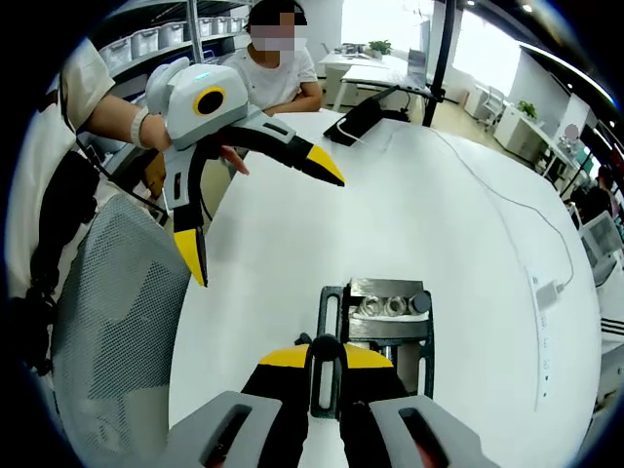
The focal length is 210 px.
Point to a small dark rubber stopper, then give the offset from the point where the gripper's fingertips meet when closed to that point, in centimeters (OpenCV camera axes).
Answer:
[326,343], offset (-0.1, -0.3, -0.9)

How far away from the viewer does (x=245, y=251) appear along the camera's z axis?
0.268m

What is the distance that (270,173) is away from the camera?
0.354 meters

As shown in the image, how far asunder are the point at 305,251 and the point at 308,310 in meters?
0.079

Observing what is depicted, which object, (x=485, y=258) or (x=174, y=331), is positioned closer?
(x=174, y=331)

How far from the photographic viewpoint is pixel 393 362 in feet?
0.566

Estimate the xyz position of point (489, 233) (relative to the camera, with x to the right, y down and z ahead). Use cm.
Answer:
(31.1, -2.5, 28.7)

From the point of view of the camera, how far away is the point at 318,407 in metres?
0.167

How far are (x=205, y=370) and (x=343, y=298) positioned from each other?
189 mm

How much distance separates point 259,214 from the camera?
302mm

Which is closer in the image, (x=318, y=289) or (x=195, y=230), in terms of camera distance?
(x=195, y=230)

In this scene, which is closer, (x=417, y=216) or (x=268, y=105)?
(x=417, y=216)

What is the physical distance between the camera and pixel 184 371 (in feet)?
0.587

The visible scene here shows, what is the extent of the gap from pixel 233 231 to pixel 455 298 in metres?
0.329

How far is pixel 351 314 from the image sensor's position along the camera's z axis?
184 mm

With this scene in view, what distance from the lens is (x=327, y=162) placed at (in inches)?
7.43

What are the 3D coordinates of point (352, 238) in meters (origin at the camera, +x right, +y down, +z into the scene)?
(0.042, -0.012, 0.279)

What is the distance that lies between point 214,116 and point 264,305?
0.206m
